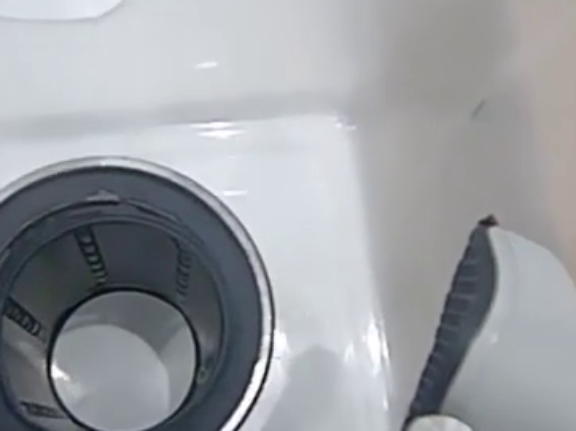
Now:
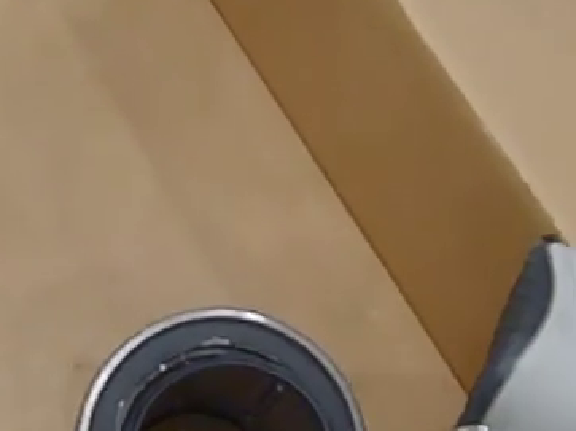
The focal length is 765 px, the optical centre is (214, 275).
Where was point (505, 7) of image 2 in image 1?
out of view
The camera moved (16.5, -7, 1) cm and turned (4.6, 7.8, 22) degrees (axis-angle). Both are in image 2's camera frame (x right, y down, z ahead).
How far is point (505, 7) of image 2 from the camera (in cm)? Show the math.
Match in image 1: out of view, so can't triangulate
Estimated depth ≈ 18.3 cm
